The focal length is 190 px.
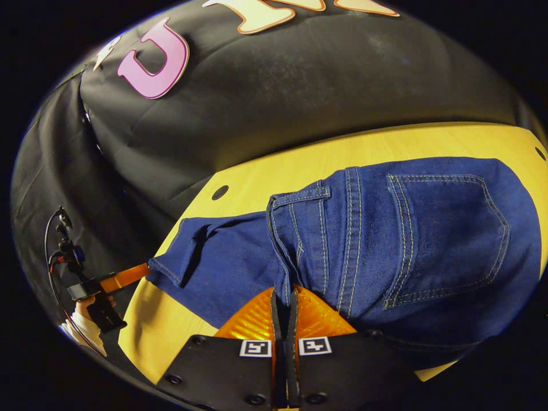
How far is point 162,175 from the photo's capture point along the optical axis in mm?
514

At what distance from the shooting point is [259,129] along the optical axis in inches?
14.50

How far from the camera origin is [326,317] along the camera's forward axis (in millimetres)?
88

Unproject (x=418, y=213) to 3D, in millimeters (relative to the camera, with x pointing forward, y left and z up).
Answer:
(119, -122, -6)

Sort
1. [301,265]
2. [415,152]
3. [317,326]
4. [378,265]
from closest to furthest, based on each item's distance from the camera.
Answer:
[317,326] → [378,265] → [301,265] → [415,152]

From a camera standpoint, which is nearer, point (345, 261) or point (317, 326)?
point (317, 326)

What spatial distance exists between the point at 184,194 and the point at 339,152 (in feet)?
1.772

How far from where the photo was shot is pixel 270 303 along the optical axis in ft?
0.363

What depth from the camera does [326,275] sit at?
0.134 m

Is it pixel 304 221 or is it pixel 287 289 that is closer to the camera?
pixel 287 289

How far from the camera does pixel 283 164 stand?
0.391m

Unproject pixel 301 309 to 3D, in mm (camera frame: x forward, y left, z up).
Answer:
(102, -17, -77)

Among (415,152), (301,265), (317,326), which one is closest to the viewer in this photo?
(317,326)

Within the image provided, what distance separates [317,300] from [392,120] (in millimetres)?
415

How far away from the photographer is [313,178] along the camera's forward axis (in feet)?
1.040

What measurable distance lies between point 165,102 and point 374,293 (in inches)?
18.66

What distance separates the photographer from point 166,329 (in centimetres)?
18.2

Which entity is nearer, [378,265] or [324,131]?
[378,265]

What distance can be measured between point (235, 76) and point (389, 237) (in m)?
0.345

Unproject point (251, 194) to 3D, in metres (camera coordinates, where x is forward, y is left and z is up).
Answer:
(0.360, 0.045, 0.024)

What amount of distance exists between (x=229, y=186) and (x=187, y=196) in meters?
0.282

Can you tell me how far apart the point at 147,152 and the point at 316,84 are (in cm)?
47.3

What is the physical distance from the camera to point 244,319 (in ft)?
0.291
